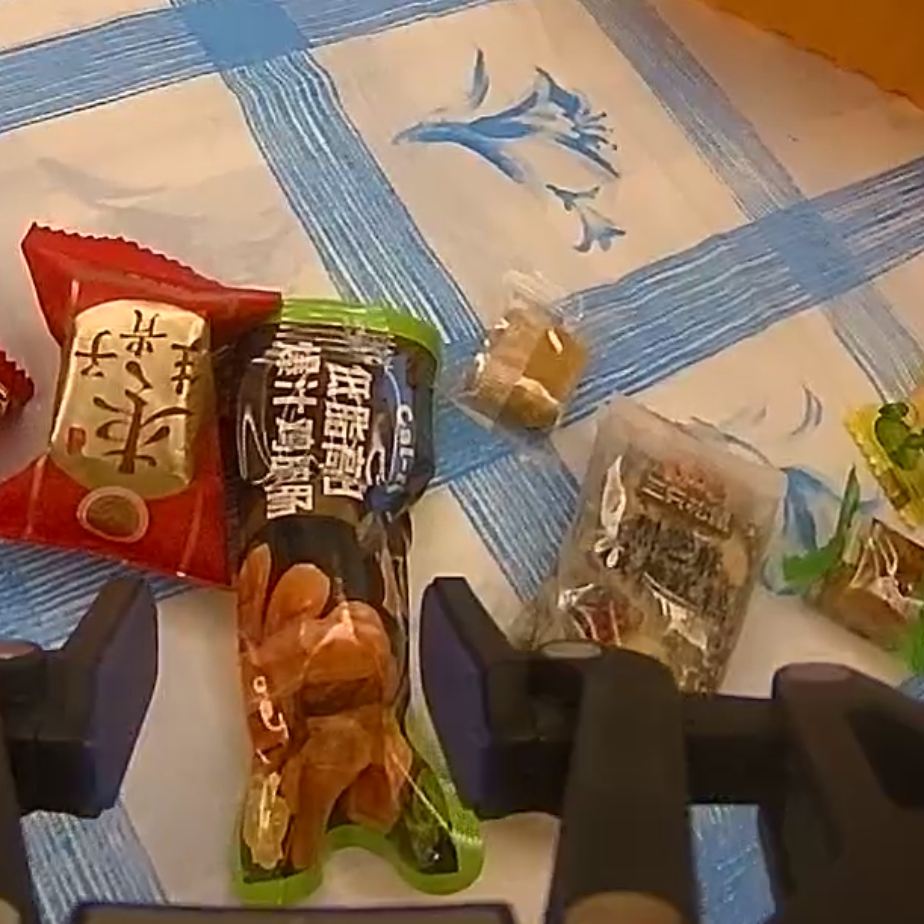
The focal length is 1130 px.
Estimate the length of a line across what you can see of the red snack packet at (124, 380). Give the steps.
Actual span ≈ 6.0 cm
Edges: (90, 551), (151, 251)
Span in the image = √((151 - 90)² + (551 - 251)²) = 306 px
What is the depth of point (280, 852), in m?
0.175
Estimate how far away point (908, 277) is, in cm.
28.0
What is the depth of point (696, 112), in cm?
30.0
